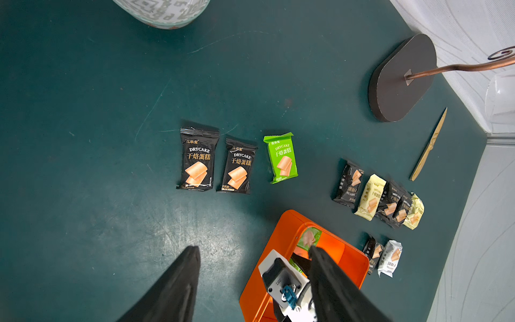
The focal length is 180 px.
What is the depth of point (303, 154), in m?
0.33
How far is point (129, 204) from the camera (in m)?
0.23
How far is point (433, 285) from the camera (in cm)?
53.8
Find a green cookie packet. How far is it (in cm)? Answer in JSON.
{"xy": [308, 237], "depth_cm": 32.6}
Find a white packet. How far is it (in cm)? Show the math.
Location: (390, 258)
Endpoints: (384, 273), (396, 241)
Apparent size = sqrt((396 - 384)**2 + (273 - 241)**2) = 34 px
Real size ~ 7.8 cm
Distance from the camera = focal length * real size / apparent size = 180 * 7.8 / 34 = 41.3 cm
